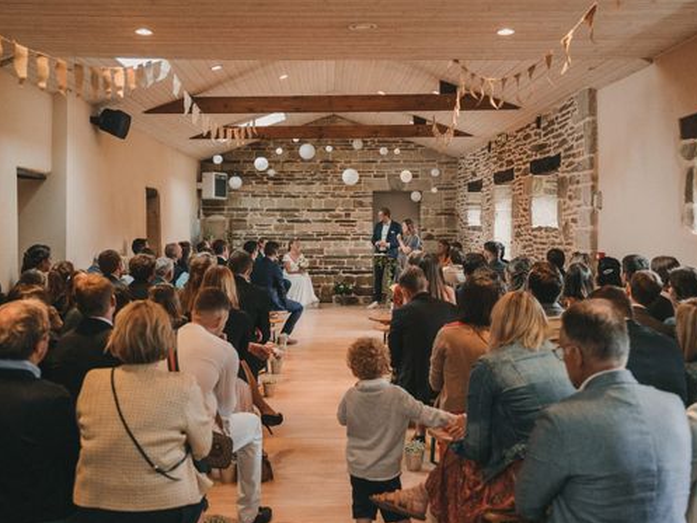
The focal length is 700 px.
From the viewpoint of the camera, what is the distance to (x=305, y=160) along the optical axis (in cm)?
1571

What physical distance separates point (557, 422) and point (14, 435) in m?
1.63

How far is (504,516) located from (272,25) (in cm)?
396

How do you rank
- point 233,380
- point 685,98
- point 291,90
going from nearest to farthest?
point 233,380, point 685,98, point 291,90

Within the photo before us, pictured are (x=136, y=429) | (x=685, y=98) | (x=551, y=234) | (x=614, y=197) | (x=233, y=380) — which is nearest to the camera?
(x=136, y=429)

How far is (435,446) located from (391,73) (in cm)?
687

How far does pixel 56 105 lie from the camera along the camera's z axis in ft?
24.9

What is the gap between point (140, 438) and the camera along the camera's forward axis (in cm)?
224

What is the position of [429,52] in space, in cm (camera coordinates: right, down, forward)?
(71, -182, 601)

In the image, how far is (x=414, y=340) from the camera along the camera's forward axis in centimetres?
415

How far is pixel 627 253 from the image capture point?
276 inches

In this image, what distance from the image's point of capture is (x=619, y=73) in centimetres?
691

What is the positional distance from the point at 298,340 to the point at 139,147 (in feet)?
12.7

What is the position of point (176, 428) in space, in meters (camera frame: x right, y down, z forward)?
(-0.56, 0.54, 2.28)

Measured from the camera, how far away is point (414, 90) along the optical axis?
11200 mm

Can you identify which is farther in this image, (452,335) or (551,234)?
(551,234)

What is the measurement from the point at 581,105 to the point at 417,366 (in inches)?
197

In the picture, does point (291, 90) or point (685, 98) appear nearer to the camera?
point (685, 98)

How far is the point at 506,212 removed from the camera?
1197 cm

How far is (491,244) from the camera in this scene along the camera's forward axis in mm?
7549

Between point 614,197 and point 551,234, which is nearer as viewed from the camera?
point 614,197

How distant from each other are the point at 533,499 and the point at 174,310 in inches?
103

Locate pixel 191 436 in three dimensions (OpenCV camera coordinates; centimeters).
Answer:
(-52, 58, 233)
